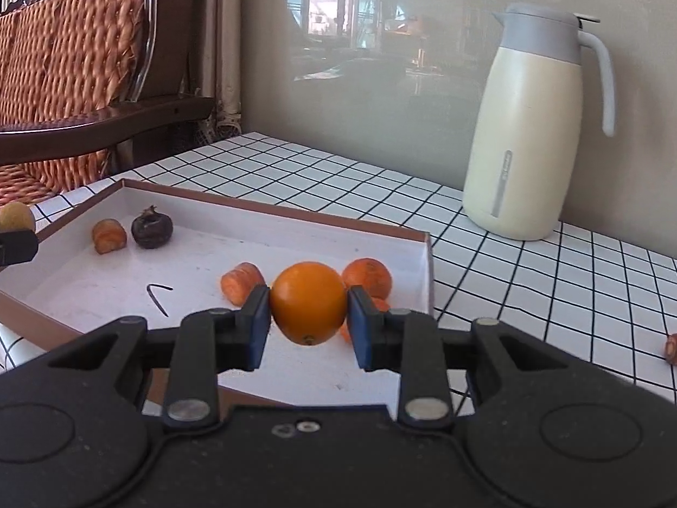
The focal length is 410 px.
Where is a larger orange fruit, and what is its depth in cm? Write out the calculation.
Location: (308, 296)
Endpoints: (308, 261), (308, 344)
Size in pixels = 344 - 261 = 83 px
Actual size: about 2.9 cm
Distance = focal length * actual size / size in pixels = 410 * 2.9 / 83 = 14.3 cm
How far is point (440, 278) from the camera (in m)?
0.374
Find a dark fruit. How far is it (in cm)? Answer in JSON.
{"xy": [151, 228], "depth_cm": 38.1}
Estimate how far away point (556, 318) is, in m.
0.312
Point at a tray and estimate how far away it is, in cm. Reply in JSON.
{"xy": [70, 289], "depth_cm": 31.3}
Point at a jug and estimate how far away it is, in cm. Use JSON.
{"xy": [528, 125], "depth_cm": 39.5}
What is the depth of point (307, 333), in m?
0.130
